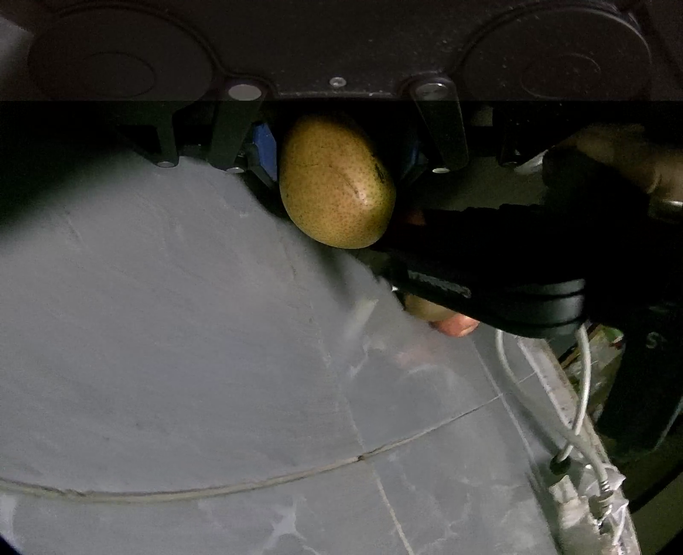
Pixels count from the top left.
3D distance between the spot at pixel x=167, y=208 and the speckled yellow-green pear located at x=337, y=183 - 6.1 centimeters
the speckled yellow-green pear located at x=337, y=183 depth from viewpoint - 11.5 centimeters
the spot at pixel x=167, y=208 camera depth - 9.5 centimeters
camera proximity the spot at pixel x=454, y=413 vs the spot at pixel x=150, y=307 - the spot at pixel x=150, y=307
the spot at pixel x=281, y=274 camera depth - 13.6 centimeters
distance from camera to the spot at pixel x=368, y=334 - 17.4 centimeters
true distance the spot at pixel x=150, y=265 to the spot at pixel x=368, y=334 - 12.6 centimeters
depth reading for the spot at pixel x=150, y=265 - 7.5 centimeters
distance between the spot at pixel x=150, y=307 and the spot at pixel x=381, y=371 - 12.2 centimeters
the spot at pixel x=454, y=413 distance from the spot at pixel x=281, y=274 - 18.2 centimeters
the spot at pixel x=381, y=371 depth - 15.7 centimeters
